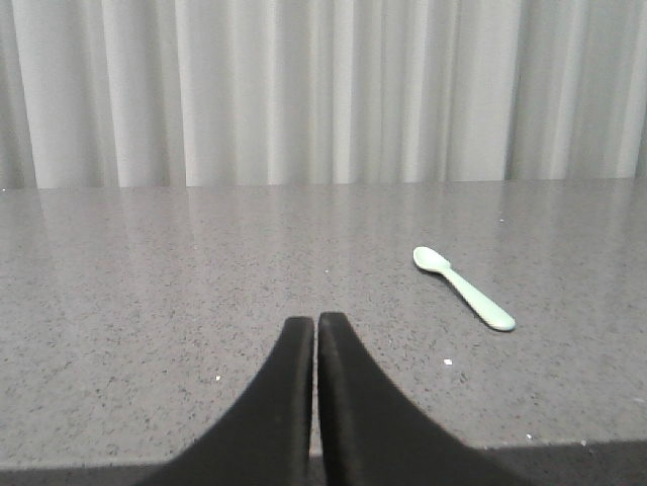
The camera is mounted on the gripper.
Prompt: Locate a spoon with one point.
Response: 464,288

